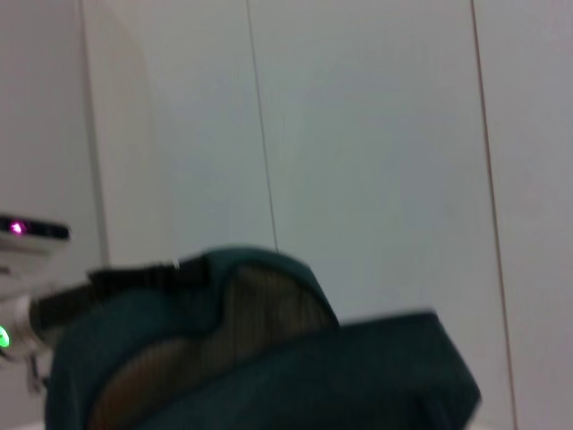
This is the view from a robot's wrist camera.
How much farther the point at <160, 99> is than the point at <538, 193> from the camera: 57.6 cm.
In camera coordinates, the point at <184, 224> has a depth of 106.9 cm.
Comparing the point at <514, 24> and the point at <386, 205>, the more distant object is the point at <386, 205>.
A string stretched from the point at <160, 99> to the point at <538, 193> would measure 79.0 cm.
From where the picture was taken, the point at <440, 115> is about 59.5 cm away.
